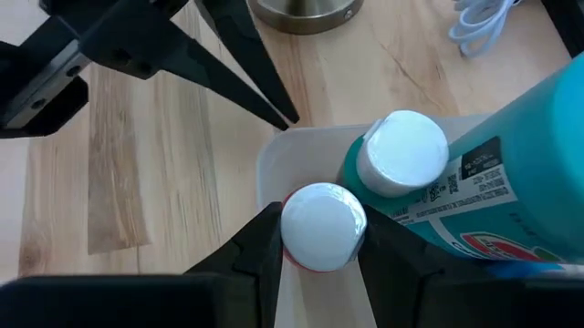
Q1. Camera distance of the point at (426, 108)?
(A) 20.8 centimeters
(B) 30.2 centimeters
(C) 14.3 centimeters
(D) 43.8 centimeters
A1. A

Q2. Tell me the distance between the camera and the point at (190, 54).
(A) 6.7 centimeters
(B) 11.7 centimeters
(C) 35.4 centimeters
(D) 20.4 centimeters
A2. B

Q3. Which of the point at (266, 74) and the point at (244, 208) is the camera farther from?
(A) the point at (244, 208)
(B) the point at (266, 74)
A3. A

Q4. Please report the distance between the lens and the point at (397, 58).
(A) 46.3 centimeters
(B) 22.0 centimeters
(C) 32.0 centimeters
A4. B

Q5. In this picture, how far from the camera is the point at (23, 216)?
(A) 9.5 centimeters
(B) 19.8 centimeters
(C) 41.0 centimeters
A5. B

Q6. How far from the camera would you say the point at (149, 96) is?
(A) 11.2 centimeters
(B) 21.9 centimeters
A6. B

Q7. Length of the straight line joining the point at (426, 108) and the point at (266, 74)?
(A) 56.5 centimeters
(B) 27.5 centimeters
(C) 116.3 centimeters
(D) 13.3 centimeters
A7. D

